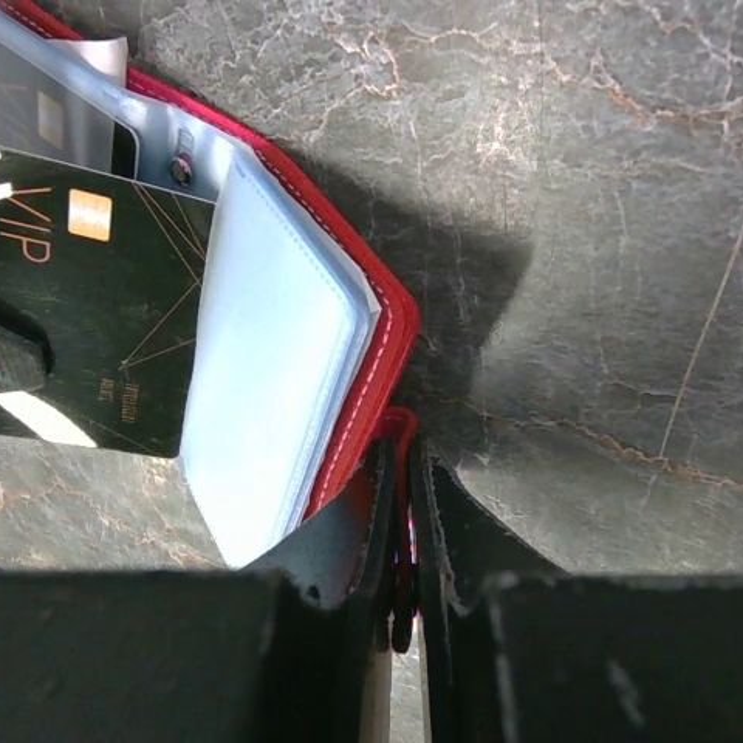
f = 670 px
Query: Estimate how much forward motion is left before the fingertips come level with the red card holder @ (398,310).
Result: Estimated 10mm.
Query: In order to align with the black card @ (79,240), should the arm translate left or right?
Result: Looks like left.
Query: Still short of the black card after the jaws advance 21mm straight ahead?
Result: Yes.
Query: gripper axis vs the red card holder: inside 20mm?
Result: No.
